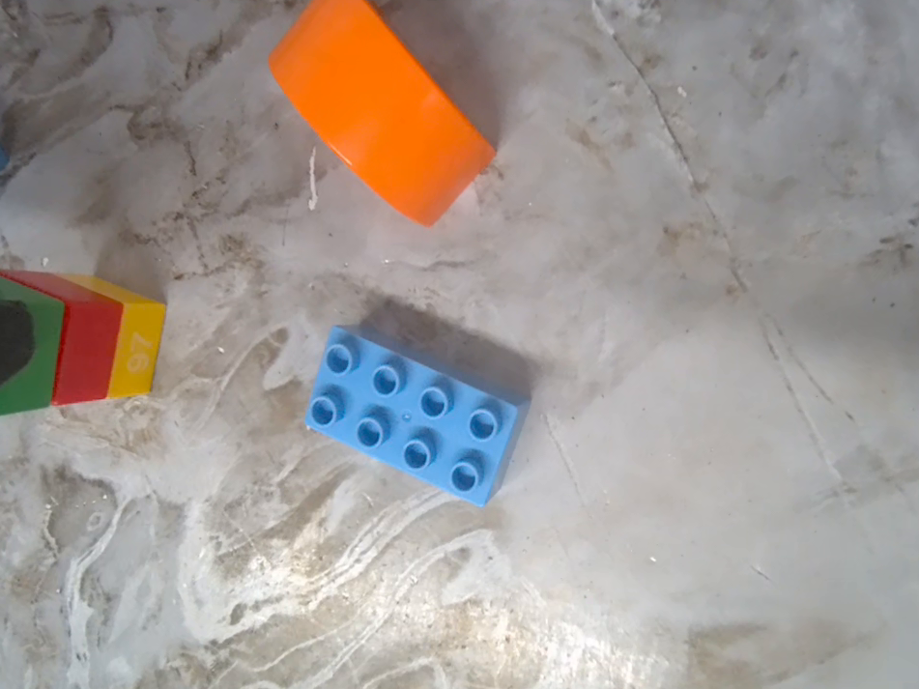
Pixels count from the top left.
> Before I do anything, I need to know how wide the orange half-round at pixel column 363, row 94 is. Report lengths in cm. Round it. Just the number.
3
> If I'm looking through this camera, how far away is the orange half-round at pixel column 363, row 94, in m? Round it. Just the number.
0.17
